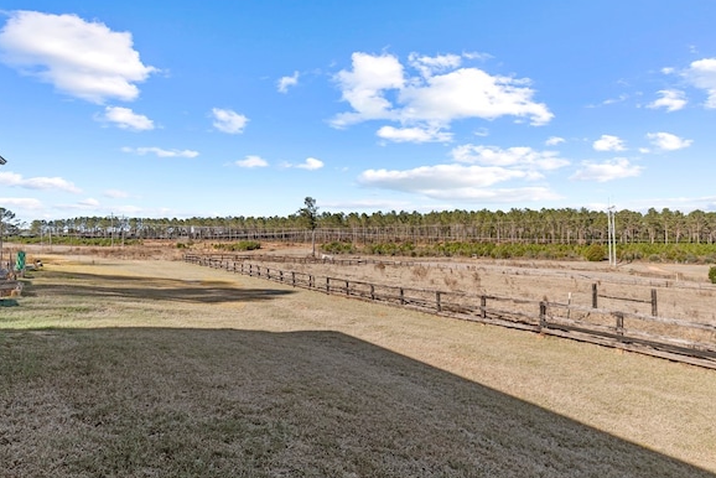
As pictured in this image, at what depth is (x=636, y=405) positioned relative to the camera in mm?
7719

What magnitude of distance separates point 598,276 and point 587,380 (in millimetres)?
31911

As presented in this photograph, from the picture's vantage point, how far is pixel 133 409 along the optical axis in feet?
17.0

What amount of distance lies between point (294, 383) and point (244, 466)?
114 inches

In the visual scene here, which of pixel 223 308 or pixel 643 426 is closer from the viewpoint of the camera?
pixel 643 426

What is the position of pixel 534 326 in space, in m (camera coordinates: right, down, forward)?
(5.36, 2.66, 13.35)

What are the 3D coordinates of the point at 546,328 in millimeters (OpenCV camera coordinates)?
(5548, 2642, 12889)

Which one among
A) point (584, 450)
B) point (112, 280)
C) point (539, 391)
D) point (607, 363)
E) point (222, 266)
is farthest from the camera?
point (222, 266)

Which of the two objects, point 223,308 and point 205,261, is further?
point 205,261

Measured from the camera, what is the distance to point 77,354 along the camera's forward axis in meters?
7.18

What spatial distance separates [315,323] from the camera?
14129mm

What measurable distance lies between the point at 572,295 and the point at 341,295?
1304cm

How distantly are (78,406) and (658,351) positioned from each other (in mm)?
12033

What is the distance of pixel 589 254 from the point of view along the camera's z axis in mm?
65607

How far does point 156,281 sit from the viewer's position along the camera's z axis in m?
28.1

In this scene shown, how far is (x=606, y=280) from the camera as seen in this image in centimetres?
3133

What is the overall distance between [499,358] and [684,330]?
8.89 m

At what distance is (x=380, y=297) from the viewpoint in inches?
754

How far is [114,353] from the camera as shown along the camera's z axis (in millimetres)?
7488

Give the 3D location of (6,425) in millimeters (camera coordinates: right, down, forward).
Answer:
(-3395, 1806, 4427)

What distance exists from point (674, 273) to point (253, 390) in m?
50.9

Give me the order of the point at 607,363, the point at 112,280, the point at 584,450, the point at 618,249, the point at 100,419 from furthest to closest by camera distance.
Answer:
the point at 618,249, the point at 112,280, the point at 607,363, the point at 584,450, the point at 100,419
